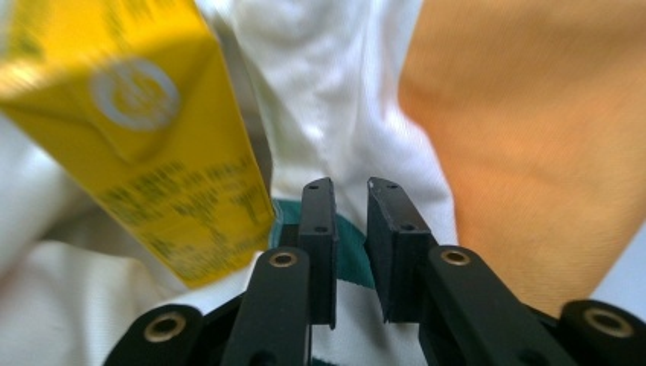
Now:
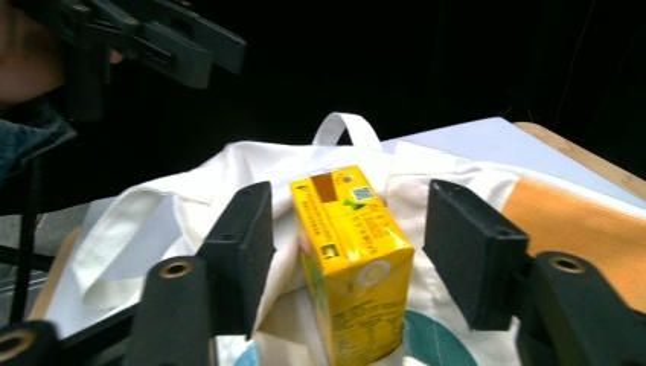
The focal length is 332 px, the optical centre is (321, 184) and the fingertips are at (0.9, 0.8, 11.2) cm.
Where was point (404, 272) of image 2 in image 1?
[215, 96]
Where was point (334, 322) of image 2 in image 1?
[113, 209]
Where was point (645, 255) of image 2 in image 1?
[645, 58]
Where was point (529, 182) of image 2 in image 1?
out of view
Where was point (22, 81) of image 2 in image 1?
out of view
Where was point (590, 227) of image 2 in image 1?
[558, 25]
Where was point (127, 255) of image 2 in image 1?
out of view
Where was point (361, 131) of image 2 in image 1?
out of view
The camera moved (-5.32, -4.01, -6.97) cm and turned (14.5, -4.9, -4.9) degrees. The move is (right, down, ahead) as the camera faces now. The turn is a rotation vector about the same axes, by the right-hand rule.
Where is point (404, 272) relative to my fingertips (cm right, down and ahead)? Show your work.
Match in image 1: (215, 96)
Lens distortion: small
With the camera's turn undone = (215, 96) rotated by (-14.5, 4.9, 4.9) degrees = (253, 176)
Shift in x = 253 - 404 = -151 px
Pixels from centre = 253 - 321 = -68 px
Depth = (focal length * move right - pixels from centre * move ahead) / shift = (332 * (-5.32) - (-68) * (-6.97)) / (-151) = (-1766.24 - 473.96) / (-151) = -2240.2 / (-151) = 14.8 cm
Right of the camera = (x - centre x) * depth / focal length = (404 - 321) * 14.8 / 332 = 3.7 cm
Down from the camera = (y - centre y) * depth / focal length = (272 - 184) * 14.8 / 332 = 3.9 cm
Offset = (right, down, depth) - fingertips = (3.7, 3.9, 14.8) - (0.9, 0.8, 11.2) = (2.8, 3.1, 3.6) cm
Is that point where the fingertips would close? no
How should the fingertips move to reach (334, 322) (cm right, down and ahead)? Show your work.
Match in image 1: (113, 209)
Lens distortion: small
With the camera's turn undone = (113, 209) rotated by (-14.5, 4.9, 4.9) degrees = (138, 276)
Shift in x = 138 - 334 = -196 px
Pixels from centre = 138 - 321 = -183 px
Depth = (focal length * move right - pixels from centre * move ahead) / shift = (332 * (-5.32) - (-183) * (-6.97)) / (-196) = (-1766.24 - 1275.51) / (-196) = -3041.75 / (-196) = 15.5 cm
Right of the camera = (x - centre x) * depth / focal length = (334 - 321) * 15.5 / 332 = 0.6 cm
Down from the camera = (y - centre y) * depth / focal length = (322 - 184) * 15.5 / 332 = 6.4 cm
Offset = (right, down, depth) - fingertips = (0.6, 6.4, 15.5) - (0.9, 0.8, 11.2) = (-0.3, 5.6, 4.3) cm
Is that point where the fingertips would close? no
